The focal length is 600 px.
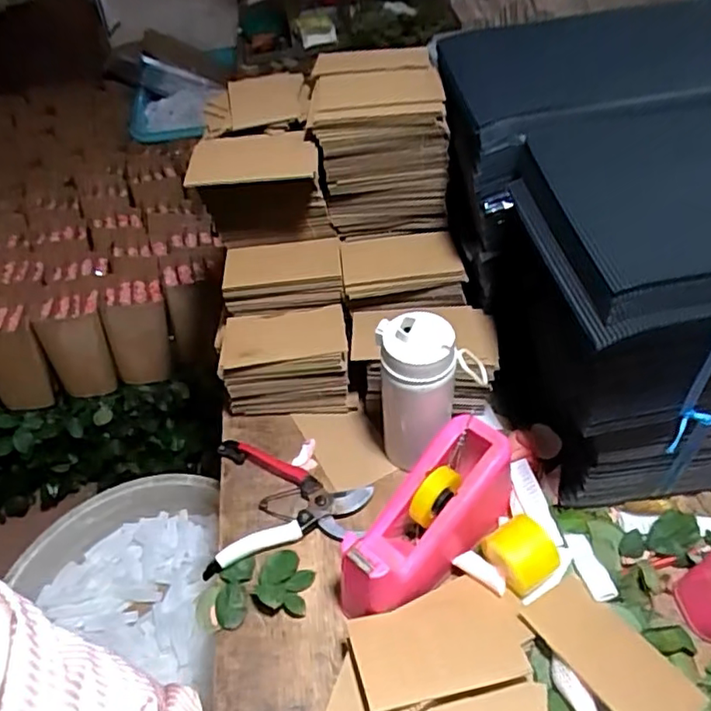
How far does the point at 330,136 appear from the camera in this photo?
26.96 inches

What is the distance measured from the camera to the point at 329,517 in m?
0.633

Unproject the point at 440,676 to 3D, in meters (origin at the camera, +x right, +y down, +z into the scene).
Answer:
(0.067, 0.254, 0.477)

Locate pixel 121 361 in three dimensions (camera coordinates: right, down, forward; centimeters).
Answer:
(-63.8, 1.6, 164.2)

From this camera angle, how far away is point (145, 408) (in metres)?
1.495

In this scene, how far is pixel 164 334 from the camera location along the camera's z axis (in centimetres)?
151.1

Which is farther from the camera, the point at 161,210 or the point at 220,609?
the point at 161,210

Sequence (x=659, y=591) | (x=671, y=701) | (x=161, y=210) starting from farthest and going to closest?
(x=161, y=210)
(x=659, y=591)
(x=671, y=701)

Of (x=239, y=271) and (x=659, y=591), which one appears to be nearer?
(x=659, y=591)

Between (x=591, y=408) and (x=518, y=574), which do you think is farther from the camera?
(x=518, y=574)

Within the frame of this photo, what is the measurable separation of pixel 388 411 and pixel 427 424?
0.172 feet

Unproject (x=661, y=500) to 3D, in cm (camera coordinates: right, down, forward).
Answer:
(31.5, 14.9, 62.1)

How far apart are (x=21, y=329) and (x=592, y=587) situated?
1306 mm

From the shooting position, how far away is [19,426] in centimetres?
140.1

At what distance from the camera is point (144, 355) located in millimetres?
1607

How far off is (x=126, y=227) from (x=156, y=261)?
0.892 ft

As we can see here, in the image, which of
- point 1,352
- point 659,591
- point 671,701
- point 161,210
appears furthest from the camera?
point 161,210

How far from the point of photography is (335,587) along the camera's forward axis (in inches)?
23.41

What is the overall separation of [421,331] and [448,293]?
16.0cm

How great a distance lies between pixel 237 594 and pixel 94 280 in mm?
1177

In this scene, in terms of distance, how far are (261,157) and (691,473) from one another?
596mm

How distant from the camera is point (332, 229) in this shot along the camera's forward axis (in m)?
0.754

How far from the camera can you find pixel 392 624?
20.45 inches
